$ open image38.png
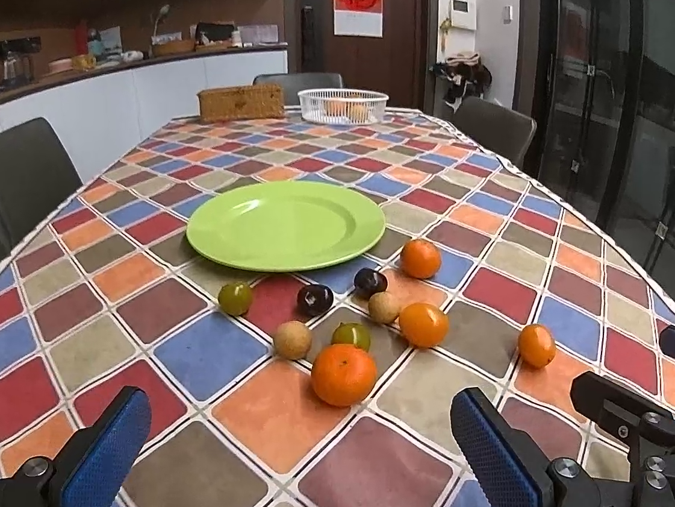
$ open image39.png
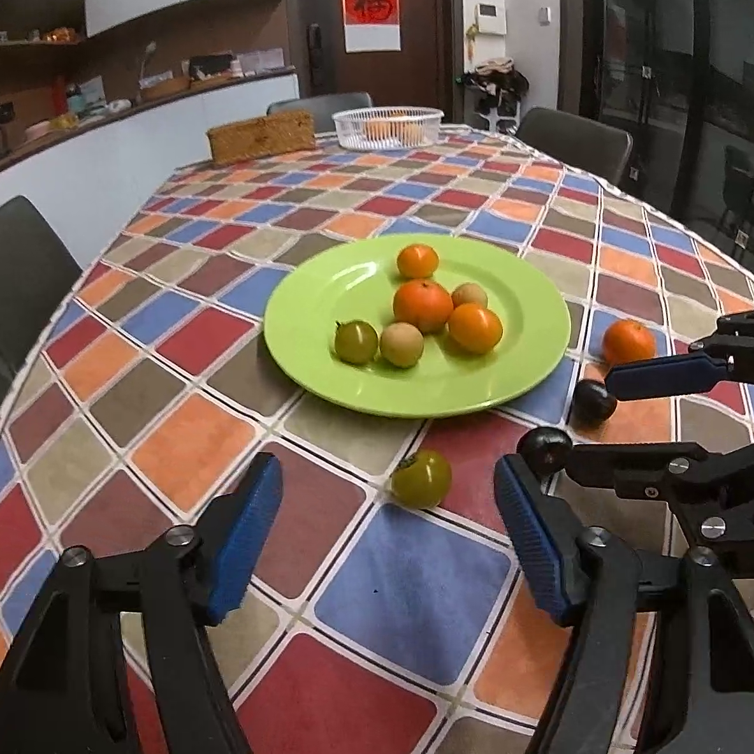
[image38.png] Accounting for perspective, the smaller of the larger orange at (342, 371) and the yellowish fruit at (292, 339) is the yellowish fruit.
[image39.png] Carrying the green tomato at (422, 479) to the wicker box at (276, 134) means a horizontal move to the left in the frame.
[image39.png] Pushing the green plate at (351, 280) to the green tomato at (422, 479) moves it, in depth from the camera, closer
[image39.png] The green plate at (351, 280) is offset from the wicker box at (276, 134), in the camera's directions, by 229 mm right, 460 mm down and 458 mm back.
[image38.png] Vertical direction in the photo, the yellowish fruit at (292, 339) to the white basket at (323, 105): up.
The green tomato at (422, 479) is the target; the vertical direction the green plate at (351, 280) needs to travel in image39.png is down.
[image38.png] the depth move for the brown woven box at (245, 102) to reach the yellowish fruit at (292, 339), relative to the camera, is closer
